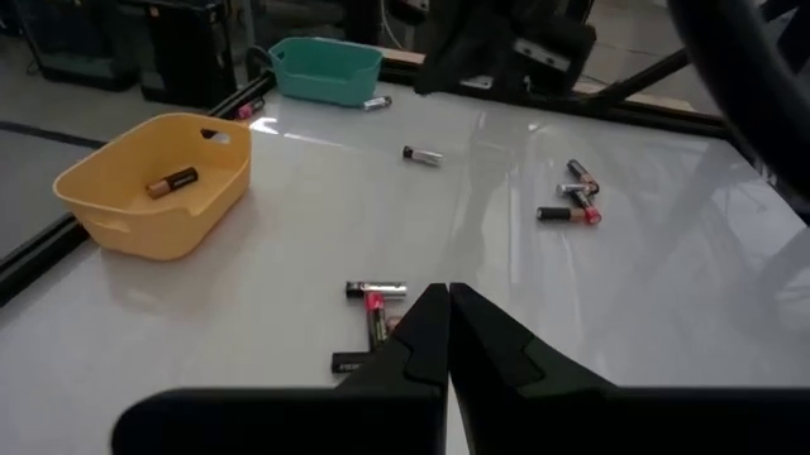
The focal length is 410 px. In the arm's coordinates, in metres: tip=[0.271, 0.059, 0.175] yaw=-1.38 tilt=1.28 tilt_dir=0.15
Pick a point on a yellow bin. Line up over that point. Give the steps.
Yellow bin: pixel (171, 183)
Where the gripper would land: below the picture
Error right in the picture ≈ -0.227 m
Error up in the picture ≈ 0.271 m
Picture right, in the arm's axes = (cos(yaw), sin(yaw)) = (cos(-1.38), sin(-1.38)) = (0.190, -0.982)
Picture up, in the arm's axes = (-sin(yaw), cos(yaw)) = (0.982, 0.190)
Move = error right × picture right + error up × picture up = -0.227 × (0.190, -0.982) + 0.271 × (0.982, 0.190) = (0.223, 0.274) m
New position = tip + move = (0.271, 0.059) + (0.223, 0.274) = (0.494, 0.333) m
Distance to move = √(0.223² + 0.274²) = 0.353 m
Lined up before moving (within 0.02 m)? 0.353 ≥ 0.02, so no
